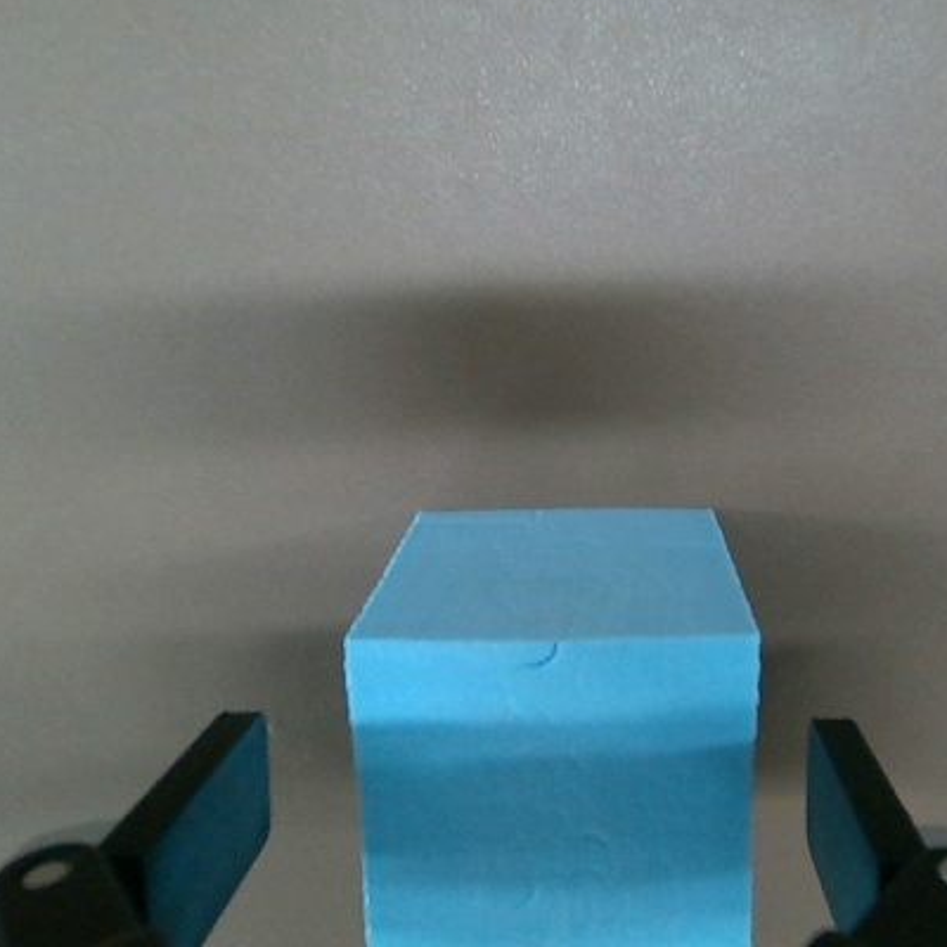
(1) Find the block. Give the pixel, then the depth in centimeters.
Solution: column 552, row 746, 13.8 centimetres
